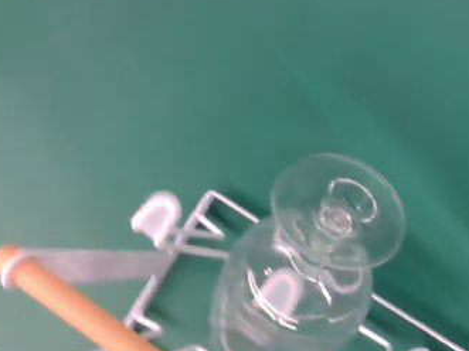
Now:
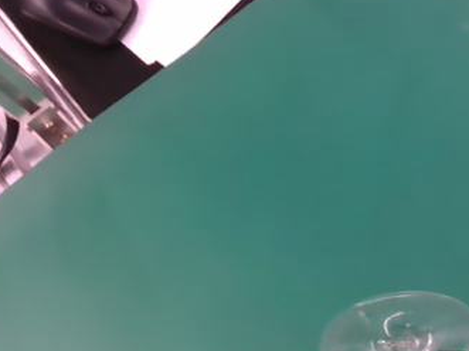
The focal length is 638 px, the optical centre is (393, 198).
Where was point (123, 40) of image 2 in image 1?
out of view
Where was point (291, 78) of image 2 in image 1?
out of view
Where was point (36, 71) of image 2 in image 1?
out of view
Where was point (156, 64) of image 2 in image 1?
out of view
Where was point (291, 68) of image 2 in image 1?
out of view
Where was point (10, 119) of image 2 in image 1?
out of view
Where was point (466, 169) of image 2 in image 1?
out of view
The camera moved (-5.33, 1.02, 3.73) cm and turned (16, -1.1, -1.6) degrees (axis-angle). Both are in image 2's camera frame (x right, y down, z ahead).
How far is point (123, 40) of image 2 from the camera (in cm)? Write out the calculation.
In image 1: out of view, so can't triangulate
Depth by eye ~ 56.5 cm
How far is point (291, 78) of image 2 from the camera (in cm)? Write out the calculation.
In image 1: out of view, so can't triangulate
Depth by eye ~ 53.9 cm
